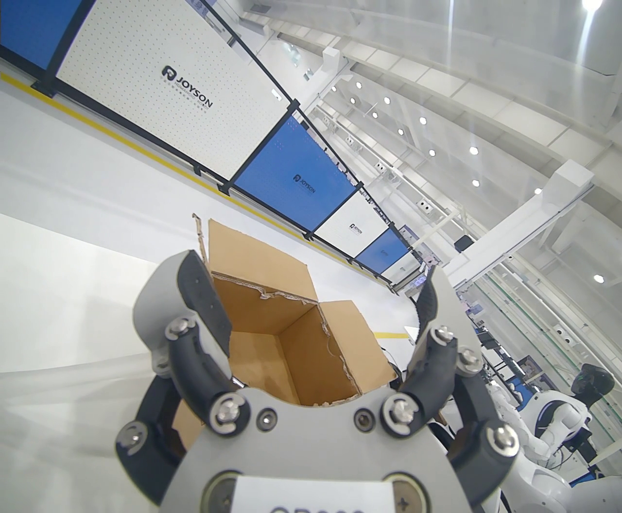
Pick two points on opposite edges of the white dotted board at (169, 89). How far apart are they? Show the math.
True size ≈ 92.9 cm
Opposite edges: (146, 129), (209, 25)
Apparent size = √((209 - 146)² + (129 - 25)²) = 122 px
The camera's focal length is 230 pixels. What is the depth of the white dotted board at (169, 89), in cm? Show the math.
Distance = focal length × true size / apparent size = 230 × 92.9 / 122 = 175.1 cm
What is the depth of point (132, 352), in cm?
35.9
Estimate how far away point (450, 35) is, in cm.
601.2
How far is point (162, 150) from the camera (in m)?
2.077
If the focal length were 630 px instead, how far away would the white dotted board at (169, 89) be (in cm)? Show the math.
Distance = focal length × true size / apparent size = 630 × 92.9 / 122 = 479.7 cm
